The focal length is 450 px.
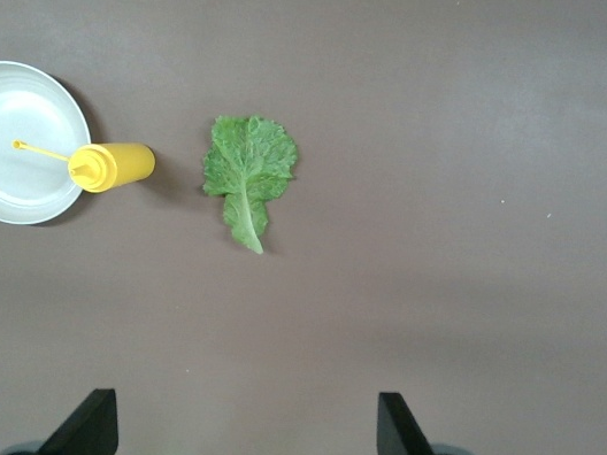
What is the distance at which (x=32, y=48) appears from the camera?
0.539m

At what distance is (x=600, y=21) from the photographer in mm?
557

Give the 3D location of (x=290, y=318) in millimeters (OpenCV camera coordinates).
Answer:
(-19, 127, 613)

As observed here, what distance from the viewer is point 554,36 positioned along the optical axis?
558 mm

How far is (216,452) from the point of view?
0.647 meters

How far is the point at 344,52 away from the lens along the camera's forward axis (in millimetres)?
553

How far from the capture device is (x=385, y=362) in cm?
62.9

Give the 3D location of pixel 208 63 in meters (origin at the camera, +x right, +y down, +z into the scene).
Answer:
(-0.118, -0.203, 0.550)

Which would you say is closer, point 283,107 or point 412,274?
point 283,107

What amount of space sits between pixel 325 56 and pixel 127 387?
530 millimetres

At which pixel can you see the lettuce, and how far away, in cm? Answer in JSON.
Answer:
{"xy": [246, 175], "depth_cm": 55.9}

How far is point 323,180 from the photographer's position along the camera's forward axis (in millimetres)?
582

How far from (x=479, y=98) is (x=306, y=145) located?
0.224m

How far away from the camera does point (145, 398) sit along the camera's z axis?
24.73 inches

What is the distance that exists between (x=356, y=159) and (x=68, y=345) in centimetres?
47.8

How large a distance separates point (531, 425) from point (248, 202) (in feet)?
1.715

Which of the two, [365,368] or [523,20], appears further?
[365,368]
